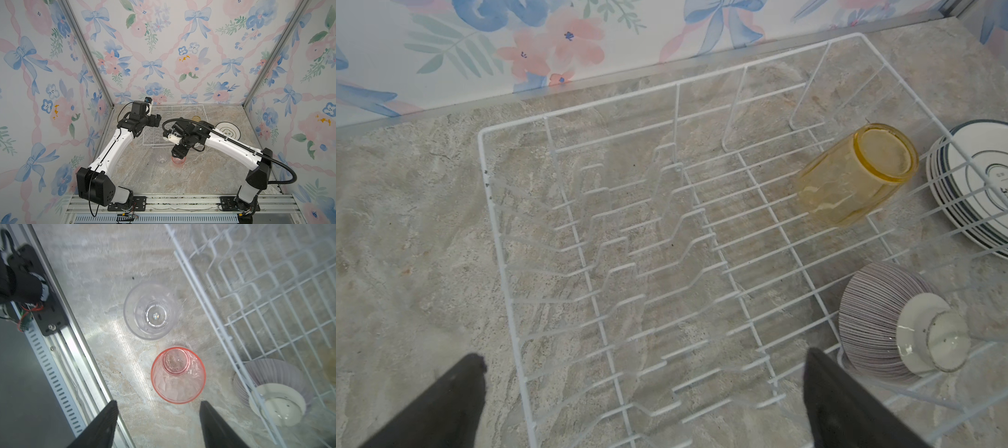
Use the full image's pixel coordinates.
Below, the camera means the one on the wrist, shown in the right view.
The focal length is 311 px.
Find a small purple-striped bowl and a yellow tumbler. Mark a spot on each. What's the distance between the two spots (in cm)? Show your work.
Small purple-striped bowl: pixel (894, 319), depth ≈ 28.1 cm
Yellow tumbler: pixel (855, 175), depth ≈ 30.7 cm
Difference across the image ≈ 12.5 cm
Depth difference = 30.7 - 28.1 = 2.6 cm
Distance = √(difference across the image² + depth difference²) = √(12.5² + 2.6²) = 12.8 cm
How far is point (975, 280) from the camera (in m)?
0.376
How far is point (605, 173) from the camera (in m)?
0.407
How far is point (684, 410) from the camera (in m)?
0.305
